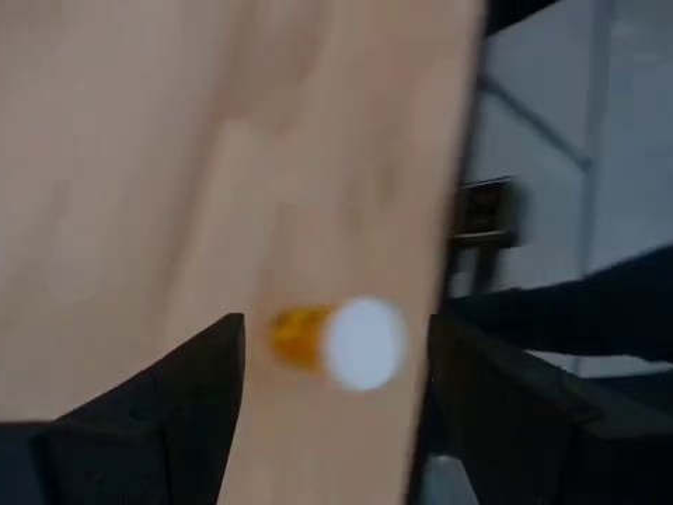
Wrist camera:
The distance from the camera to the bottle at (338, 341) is 22 centimetres.
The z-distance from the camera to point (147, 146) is 23 centimetres.
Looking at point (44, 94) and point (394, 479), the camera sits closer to point (44, 94).
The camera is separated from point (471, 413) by 9 centimetres.
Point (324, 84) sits 31 centimetres from the camera.
